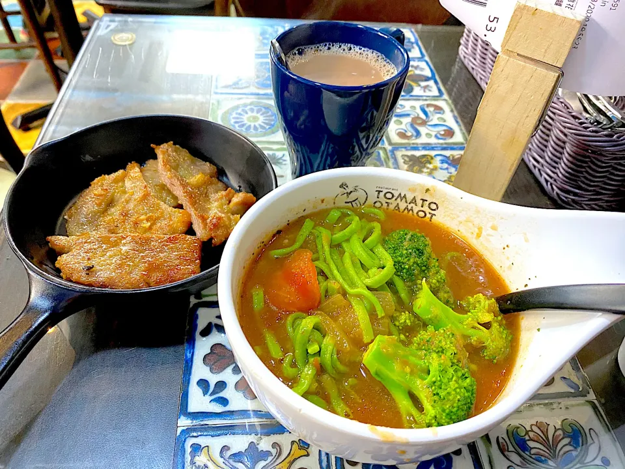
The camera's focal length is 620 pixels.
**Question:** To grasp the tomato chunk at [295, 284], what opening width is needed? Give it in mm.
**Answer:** 28 mm.

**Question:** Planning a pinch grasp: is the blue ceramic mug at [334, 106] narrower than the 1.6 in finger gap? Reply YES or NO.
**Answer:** NO.

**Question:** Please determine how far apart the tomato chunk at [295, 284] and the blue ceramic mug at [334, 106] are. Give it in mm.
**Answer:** 123 mm.

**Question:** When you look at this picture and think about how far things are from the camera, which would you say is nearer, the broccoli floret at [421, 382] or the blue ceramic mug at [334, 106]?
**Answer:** The broccoli floret.

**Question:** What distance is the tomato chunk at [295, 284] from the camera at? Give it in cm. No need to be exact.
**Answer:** 34 cm.

